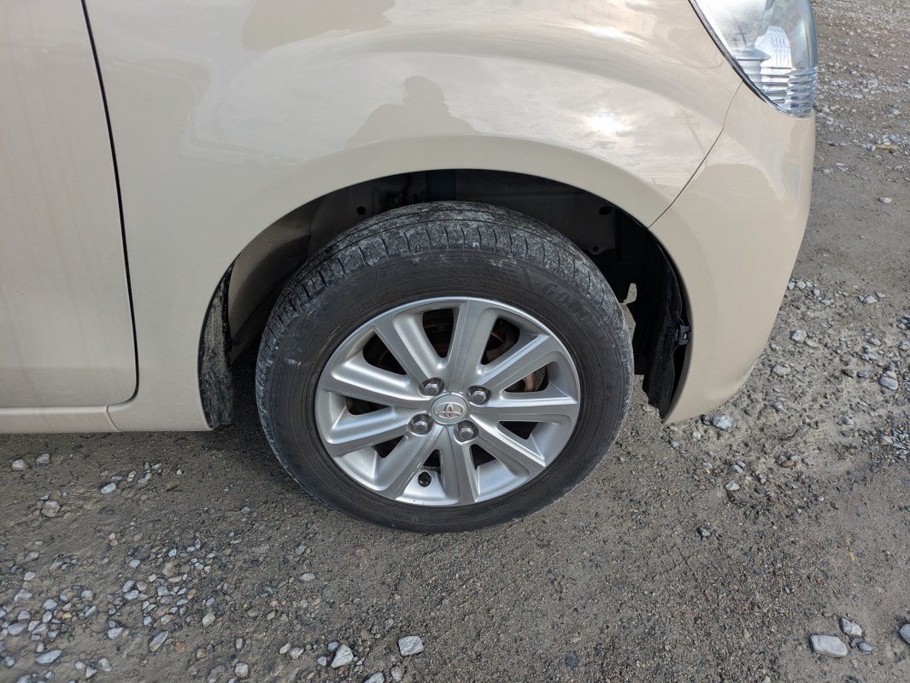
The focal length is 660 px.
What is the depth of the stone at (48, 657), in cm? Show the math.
Opposite edges: (36, 661), (61, 651)
True span ~ 3.8 cm
Span in pixels = sqrt((61 - 36)**2 + (661 - 651)**2) = 27 px
Distance from the camera = focal length * true span / span in pixels = 660 * 3.8 / 27 = 92.9 cm
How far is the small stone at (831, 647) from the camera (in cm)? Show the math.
Opposite edges: (810, 643), (847, 649)
True span ~ 5.5 cm
Span in pixels = sqrt((847 - 810)**2 + (649 - 643)**2) = 37 px
Distance from the camera = focal length * true span / span in pixels = 660 * 5.5 / 37 = 98.1 cm
